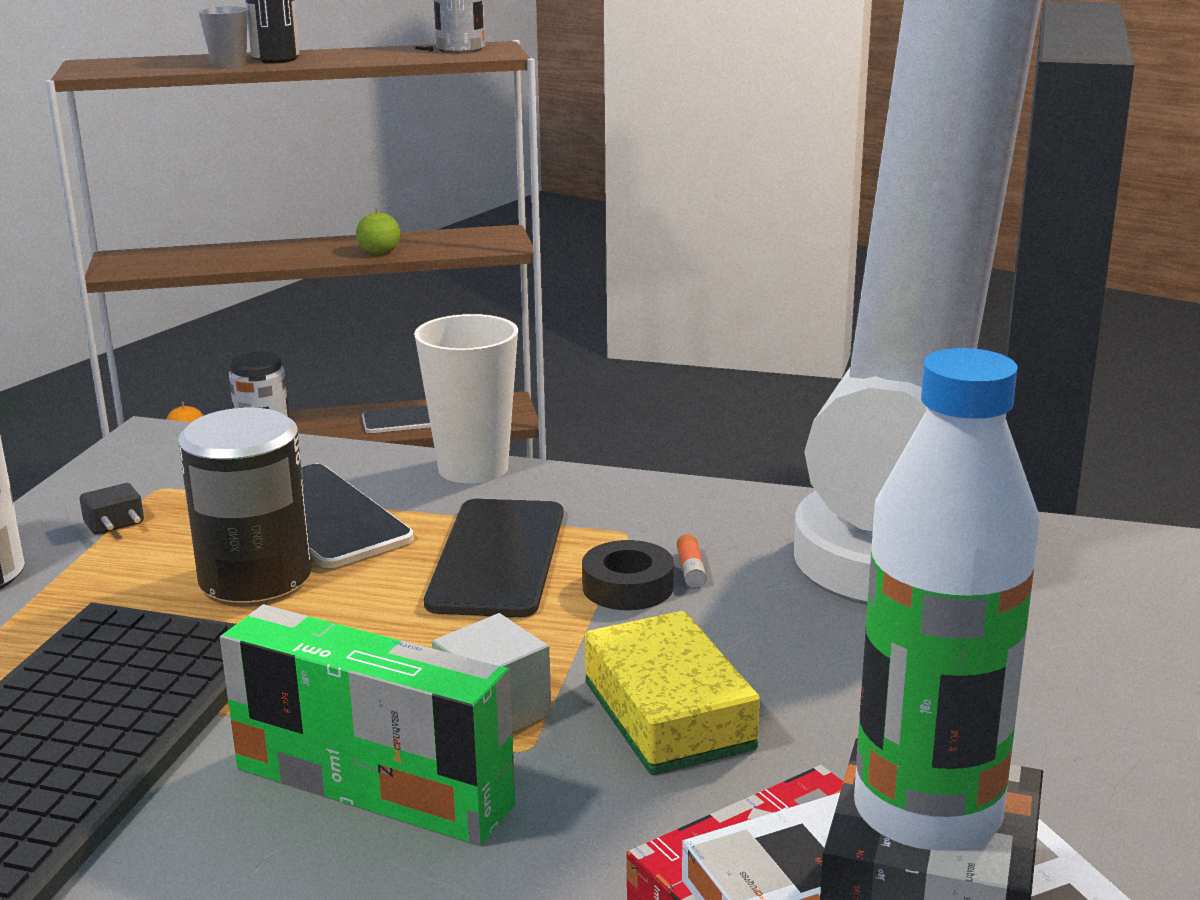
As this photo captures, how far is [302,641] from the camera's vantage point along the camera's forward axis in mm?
782

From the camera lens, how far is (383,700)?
0.753m

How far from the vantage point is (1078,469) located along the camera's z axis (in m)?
2.042

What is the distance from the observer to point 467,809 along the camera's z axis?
29.79 inches

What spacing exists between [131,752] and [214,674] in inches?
3.16

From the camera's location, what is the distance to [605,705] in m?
0.867

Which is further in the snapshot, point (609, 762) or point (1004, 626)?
point (609, 762)

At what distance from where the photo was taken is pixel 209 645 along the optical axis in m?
0.909

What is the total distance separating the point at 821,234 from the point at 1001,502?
2.901 m

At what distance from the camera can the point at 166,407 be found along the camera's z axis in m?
3.361

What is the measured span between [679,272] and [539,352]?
3.678 ft

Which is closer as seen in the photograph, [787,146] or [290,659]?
[290,659]

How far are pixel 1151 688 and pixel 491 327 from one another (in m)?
0.535

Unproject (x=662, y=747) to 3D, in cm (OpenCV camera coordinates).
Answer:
(3.3, 15.7, 80.8)

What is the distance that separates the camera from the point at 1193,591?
98.6 cm

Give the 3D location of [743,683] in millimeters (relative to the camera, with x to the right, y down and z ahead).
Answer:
(78, 127, 831)

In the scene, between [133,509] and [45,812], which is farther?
[133,509]
